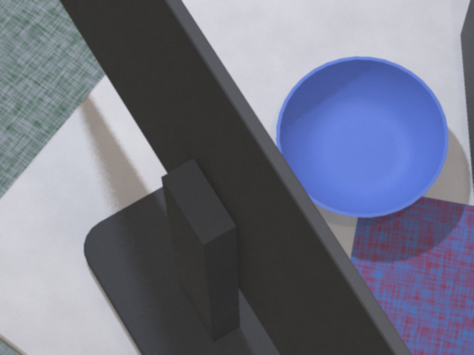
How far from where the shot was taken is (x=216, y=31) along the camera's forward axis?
143.1 cm

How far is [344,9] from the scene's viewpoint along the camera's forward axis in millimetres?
1437

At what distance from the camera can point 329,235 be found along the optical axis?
33.66 inches

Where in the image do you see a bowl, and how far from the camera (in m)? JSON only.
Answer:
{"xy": [363, 136], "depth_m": 1.391}

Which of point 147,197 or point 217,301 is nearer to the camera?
point 217,301

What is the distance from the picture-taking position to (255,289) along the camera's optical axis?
1.16m

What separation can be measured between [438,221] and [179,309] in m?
0.23

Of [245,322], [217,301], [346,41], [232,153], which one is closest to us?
[232,153]

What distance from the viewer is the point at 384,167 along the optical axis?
138.1cm

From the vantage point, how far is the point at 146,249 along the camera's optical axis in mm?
1354

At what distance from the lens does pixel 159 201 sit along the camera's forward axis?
1.37 metres

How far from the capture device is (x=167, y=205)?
3.733 ft

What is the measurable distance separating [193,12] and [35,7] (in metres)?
0.77

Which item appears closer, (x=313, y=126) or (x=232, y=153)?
(x=232, y=153)

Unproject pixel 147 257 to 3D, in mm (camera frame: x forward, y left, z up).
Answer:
(1351, 74, -66)

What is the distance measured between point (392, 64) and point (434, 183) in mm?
106

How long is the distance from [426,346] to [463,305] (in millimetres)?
47

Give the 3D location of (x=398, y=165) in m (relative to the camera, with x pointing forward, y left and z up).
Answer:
(1.382, -0.135, 0.010)
